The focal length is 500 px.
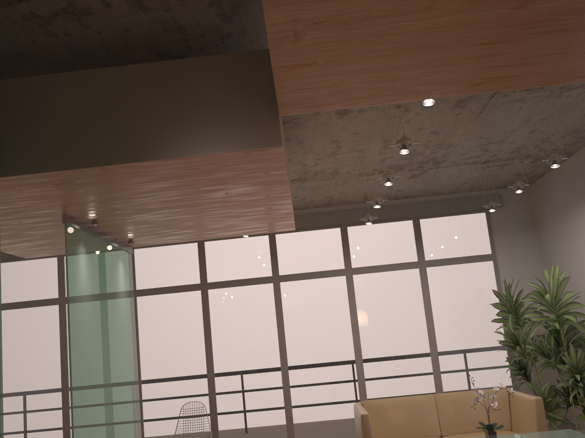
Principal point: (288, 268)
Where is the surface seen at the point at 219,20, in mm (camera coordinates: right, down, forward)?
(-388, -1392, 2837)

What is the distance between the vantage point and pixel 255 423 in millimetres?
6809

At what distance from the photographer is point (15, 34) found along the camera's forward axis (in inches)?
110

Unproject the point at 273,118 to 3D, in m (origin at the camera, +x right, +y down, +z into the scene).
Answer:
(-0.08, -0.81, 2.74)

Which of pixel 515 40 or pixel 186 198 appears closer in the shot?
pixel 515 40

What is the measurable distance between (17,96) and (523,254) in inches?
250

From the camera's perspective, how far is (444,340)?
270 inches

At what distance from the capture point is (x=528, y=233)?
23.0 ft

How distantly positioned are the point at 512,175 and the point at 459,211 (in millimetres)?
832

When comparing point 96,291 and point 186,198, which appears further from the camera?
point 96,291

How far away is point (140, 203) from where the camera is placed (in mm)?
3489

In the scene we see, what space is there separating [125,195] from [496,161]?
4.37 metres

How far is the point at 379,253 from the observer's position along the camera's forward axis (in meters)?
7.05

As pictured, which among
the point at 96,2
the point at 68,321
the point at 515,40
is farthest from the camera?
the point at 68,321

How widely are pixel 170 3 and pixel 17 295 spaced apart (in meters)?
5.88

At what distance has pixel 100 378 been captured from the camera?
3873mm

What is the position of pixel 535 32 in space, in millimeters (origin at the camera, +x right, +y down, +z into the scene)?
(1063, -1016, 2175)

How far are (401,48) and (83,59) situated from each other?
6.49 ft

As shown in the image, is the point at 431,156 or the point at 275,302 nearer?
the point at 431,156

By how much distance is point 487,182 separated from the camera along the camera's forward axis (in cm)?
669

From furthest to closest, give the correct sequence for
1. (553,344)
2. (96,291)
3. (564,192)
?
(564,192) → (553,344) → (96,291)

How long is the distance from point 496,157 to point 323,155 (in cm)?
207

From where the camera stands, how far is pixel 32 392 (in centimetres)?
701
